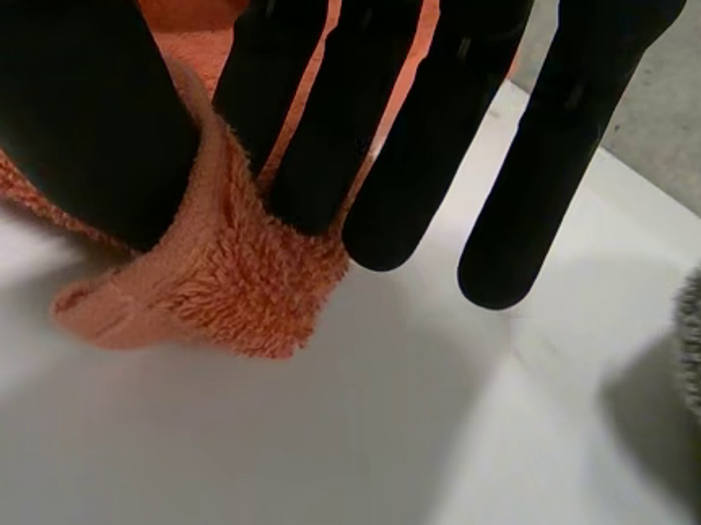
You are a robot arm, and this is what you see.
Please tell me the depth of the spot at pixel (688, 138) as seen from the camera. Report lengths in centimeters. 51.2 centimeters.
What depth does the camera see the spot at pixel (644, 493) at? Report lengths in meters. 0.170 meters.
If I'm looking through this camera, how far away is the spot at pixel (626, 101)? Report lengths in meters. 0.523 meters.
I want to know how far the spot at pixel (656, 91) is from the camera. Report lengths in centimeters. 51.2 centimeters.
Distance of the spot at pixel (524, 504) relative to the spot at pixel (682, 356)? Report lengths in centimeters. 5.1 centimeters.
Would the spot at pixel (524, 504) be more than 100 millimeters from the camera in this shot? Yes.
